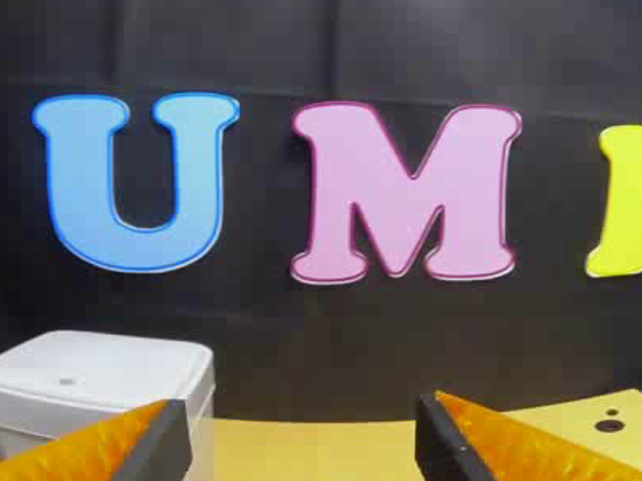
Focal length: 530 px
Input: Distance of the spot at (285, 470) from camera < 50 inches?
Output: Yes.
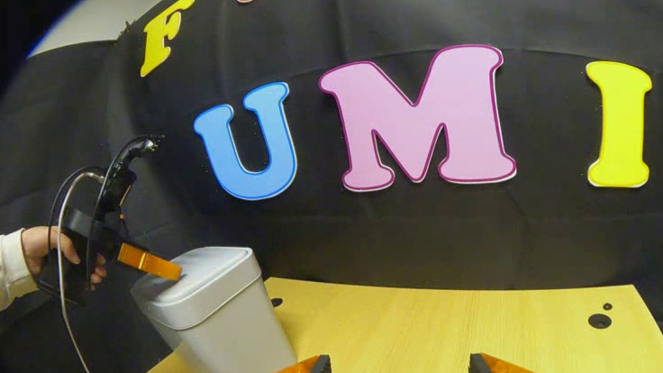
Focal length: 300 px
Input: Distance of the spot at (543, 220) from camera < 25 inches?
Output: Yes.
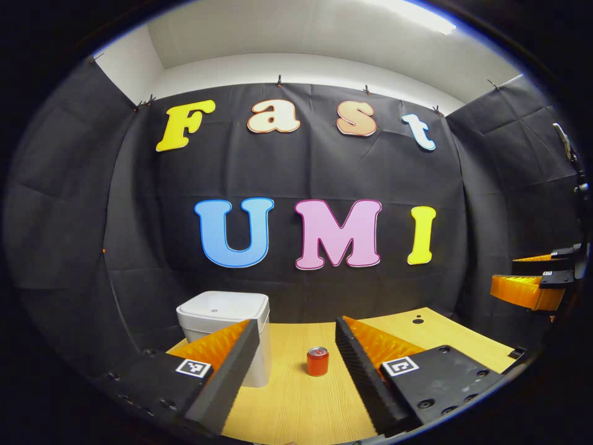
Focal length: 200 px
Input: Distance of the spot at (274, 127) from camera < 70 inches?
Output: Yes.
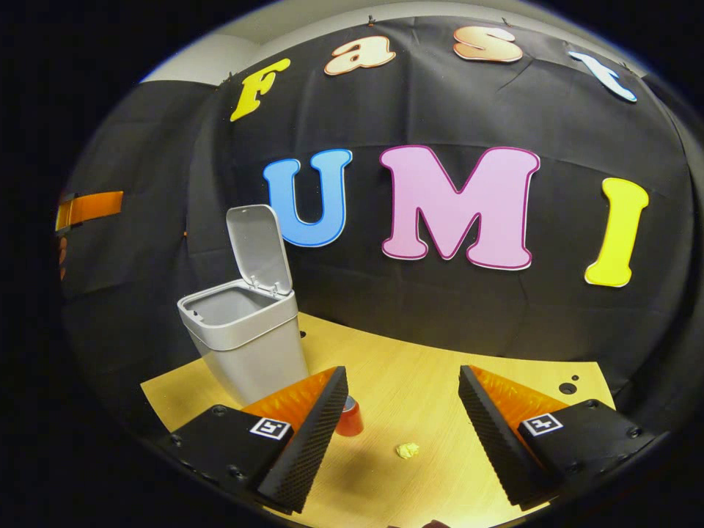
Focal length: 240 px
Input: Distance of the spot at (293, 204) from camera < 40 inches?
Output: Yes.
